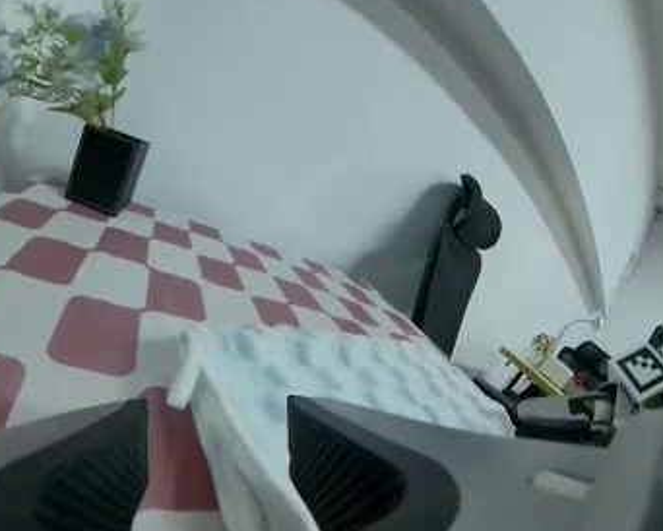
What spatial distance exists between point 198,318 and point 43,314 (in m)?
0.145

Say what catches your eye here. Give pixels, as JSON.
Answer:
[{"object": "potted plant", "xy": [78, 93]}]

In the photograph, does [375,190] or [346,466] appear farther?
[375,190]

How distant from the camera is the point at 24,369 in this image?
0.104 m

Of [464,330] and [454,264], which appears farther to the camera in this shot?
[464,330]

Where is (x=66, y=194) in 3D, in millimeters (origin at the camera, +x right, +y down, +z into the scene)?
(-374, -107, 299)

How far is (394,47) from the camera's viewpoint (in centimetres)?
64.0

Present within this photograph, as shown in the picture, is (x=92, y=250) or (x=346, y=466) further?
(x=92, y=250)

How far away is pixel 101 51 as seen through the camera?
0.201 m

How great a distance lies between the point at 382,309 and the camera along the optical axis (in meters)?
0.671

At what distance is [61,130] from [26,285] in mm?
418

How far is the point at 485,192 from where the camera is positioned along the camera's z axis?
1.045m

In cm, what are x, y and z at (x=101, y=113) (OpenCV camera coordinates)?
(-30.1, -22.0, 28.8)

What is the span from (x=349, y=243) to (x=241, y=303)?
1.704 feet

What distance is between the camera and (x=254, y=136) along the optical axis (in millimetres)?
568

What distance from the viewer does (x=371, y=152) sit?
2.404 ft

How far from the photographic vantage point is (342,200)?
2.464 feet

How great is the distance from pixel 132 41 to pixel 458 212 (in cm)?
88.0
